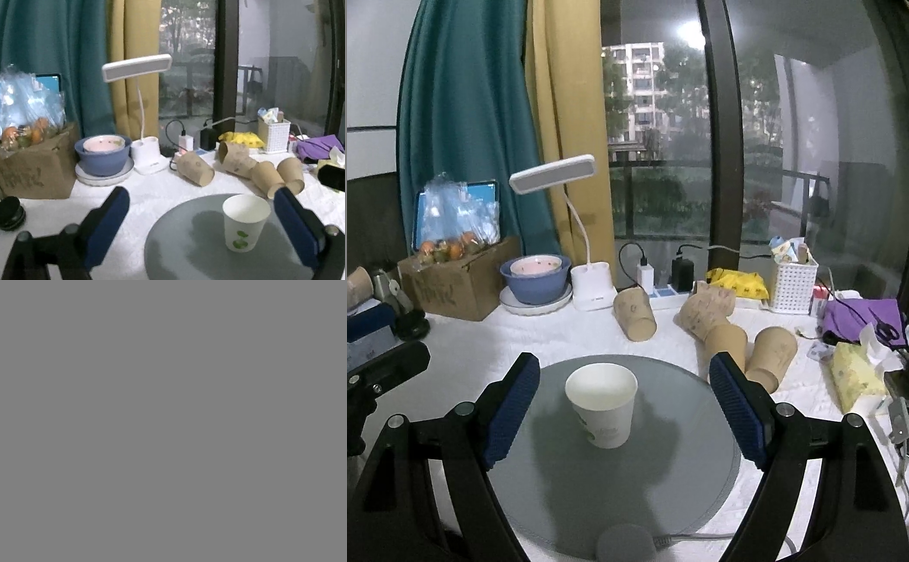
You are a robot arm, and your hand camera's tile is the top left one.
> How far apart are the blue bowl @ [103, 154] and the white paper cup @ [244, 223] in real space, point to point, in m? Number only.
0.355
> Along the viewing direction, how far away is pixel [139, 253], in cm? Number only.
28.3
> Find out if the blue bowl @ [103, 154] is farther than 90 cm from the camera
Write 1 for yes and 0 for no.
0
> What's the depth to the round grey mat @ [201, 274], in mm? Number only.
237
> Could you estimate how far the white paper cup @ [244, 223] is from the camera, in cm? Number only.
23.5
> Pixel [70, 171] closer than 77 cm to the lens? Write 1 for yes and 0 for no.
1
